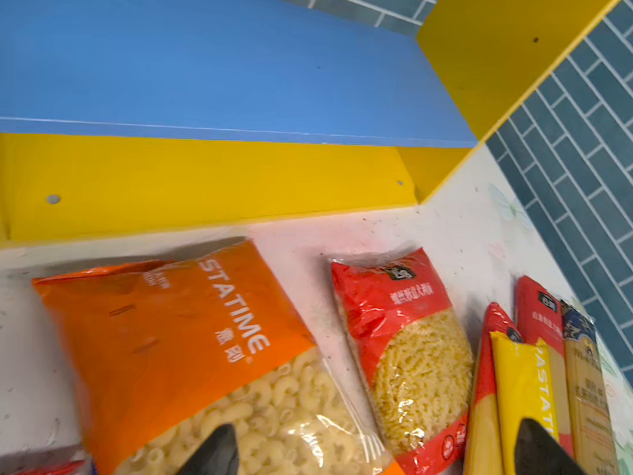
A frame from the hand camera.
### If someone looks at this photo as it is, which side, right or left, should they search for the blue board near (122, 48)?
Left.

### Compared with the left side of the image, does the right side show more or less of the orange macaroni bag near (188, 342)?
Less.

